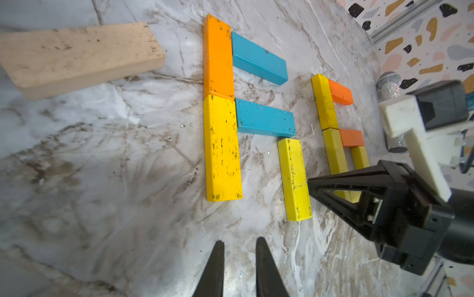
[request] Work out how far left or right the tall yellow plank at [222, 149] is from the claw. No need to be exact.
[reply] left by 11 millimeters
[request] Alignment to the pale plank at [76, 54], two components please: lateral and vertical. No need to be exact.
[reply] left by 99 millimeters, up by 93 millimeters
[request] gripper pushed 300 millimeters where it points... still short of the orange plank at [217, 56]? Yes or no?
[reply] no
[request] The orange plank at [217, 56] sideways from the fingers: how far? No need to be exact.
[reply] left by 16 millimeters
